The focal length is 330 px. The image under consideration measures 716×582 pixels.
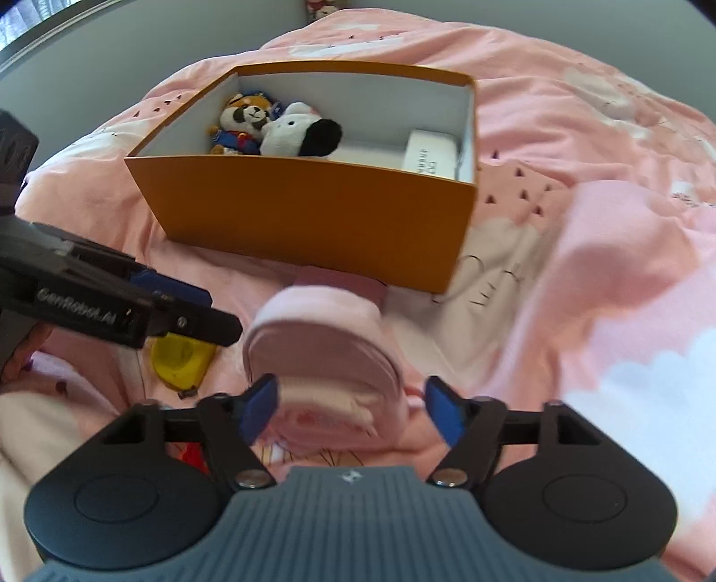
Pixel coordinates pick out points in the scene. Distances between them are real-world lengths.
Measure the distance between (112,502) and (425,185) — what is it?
7.91 inches

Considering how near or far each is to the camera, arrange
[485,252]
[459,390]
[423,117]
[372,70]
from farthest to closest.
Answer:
1. [423,117]
2. [372,70]
3. [485,252]
4. [459,390]

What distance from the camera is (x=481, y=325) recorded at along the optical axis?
0.253 metres

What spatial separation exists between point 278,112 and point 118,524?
43.2 cm

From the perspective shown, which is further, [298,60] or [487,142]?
[487,142]

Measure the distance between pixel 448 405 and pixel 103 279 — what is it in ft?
0.456

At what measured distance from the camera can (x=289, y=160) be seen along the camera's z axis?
0.198 m

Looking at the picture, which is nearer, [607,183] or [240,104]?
[607,183]

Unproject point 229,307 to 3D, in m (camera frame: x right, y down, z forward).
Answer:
(-0.102, 0.004, 0.270)

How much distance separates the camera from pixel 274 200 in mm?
234

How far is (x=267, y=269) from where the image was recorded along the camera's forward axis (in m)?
0.295

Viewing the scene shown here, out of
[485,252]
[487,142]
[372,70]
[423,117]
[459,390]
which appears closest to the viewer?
[459,390]

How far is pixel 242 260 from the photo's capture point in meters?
0.302

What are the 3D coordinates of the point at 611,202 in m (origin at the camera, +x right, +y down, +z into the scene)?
(0.199, -0.077, 0.192)

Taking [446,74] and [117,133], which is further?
[117,133]

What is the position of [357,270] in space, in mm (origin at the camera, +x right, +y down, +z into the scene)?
(5, -27, 280)

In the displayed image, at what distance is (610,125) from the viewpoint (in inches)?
14.49

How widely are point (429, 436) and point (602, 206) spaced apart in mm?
211

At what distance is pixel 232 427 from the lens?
0.077 m

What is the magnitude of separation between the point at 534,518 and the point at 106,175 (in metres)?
0.426

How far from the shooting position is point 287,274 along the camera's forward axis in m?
0.290

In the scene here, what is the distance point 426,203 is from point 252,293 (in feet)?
0.526

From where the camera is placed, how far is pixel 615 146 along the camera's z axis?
14.10 inches
